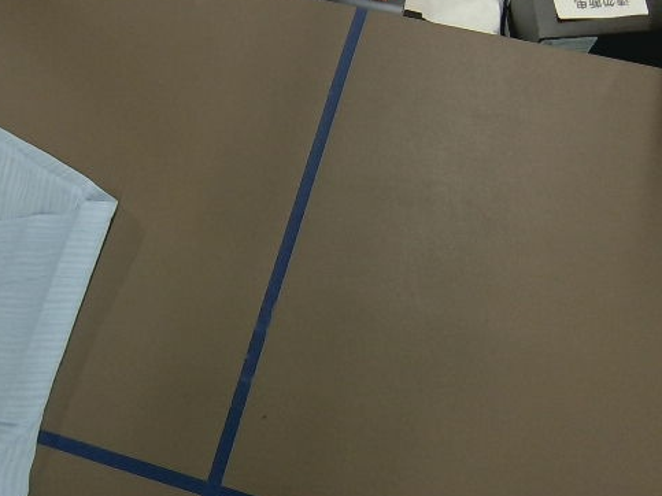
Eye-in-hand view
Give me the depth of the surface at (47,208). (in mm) The surface at (47,208) sits about 487 millimeters away.
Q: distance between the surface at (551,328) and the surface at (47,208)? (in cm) Just about 39.2 centimeters.
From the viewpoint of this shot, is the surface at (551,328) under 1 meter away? Yes.
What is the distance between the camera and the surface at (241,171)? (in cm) About 49.9 centimeters from the camera.
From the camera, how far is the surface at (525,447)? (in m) Close to 0.442 meters.
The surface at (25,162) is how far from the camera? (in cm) Roughly 49.9 centimeters from the viewpoint.
